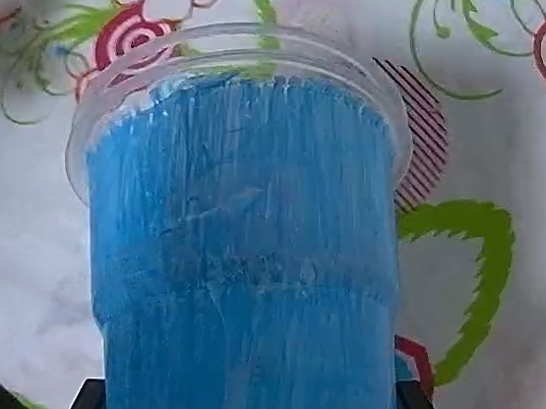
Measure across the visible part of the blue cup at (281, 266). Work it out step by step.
Actual span ≈ 5.4 cm
Edge pixels: (91, 266), (395, 266)
Span in the image = 395 - 91 = 304 px
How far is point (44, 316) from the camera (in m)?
0.196
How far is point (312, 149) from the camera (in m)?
0.101
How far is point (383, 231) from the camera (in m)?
0.107
